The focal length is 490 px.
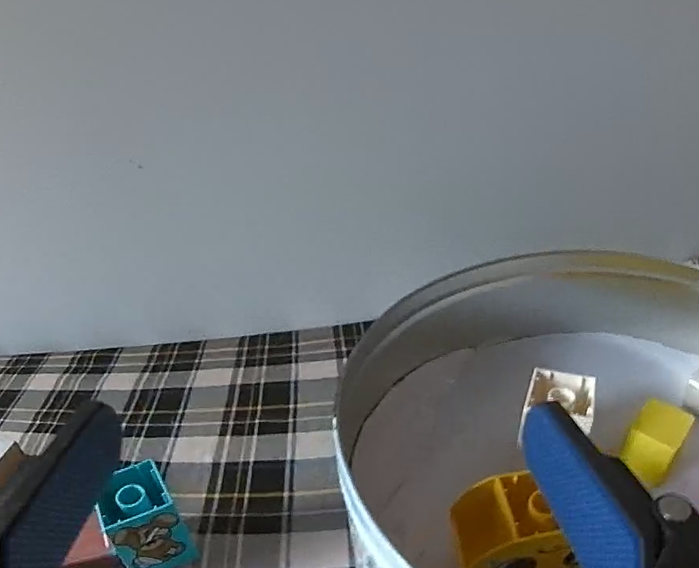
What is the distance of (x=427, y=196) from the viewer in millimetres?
346

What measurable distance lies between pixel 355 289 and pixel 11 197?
280mm

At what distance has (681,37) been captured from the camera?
31.2 cm

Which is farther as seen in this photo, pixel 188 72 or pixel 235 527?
pixel 188 72

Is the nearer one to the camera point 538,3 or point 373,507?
point 373,507

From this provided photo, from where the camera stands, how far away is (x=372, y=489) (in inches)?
8.17

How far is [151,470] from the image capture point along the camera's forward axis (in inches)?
7.39

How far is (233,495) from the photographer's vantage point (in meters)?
0.223

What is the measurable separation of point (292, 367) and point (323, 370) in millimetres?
22

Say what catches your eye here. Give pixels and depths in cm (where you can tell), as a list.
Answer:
- white brick [561,400]
- small yellow cube [656,443]: 18.3 cm
- checked cloth [240,408]: 28.7 cm
- yellow arch brick [501,527]: 14.5 cm
- teal brick [144,519]: 16.1 cm

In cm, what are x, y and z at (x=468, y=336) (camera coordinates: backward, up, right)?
(-30.1, -3.3, 7.5)

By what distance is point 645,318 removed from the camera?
29.1 centimetres

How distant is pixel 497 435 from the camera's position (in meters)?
0.242

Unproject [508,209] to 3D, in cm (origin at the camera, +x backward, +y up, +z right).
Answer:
(-35.8, 5.6, 12.3)

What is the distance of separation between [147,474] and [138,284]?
0.193 metres

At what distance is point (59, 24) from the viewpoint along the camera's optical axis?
0.859ft

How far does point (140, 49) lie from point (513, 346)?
0.320 meters

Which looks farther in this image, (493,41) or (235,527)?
(493,41)
